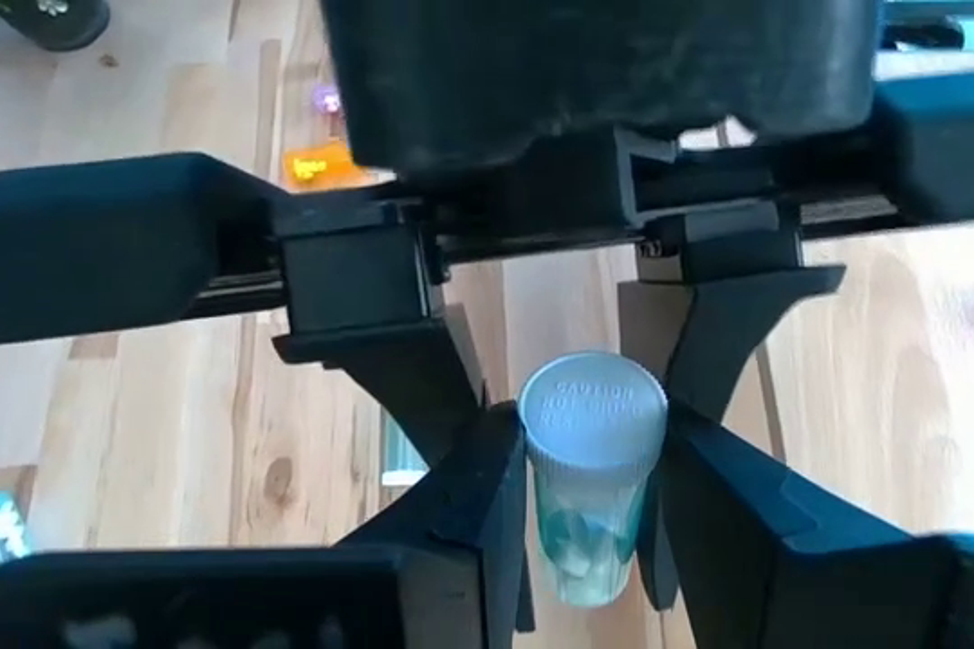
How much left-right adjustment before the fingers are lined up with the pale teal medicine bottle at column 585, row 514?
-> left 0.2 centimeters
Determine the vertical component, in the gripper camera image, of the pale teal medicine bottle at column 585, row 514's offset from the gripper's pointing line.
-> down 1.2 centimeters
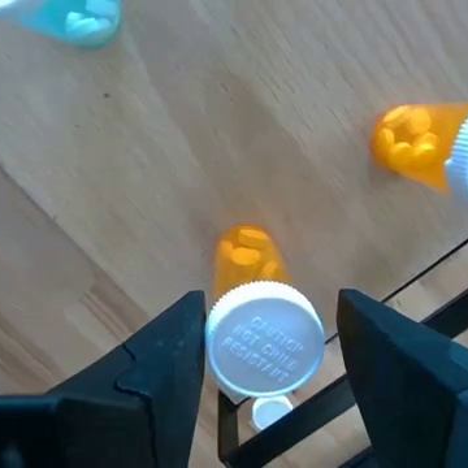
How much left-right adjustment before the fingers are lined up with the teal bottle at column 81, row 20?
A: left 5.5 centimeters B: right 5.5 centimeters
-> A
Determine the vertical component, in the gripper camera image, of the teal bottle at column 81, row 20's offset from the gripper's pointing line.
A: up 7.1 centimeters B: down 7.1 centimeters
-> A
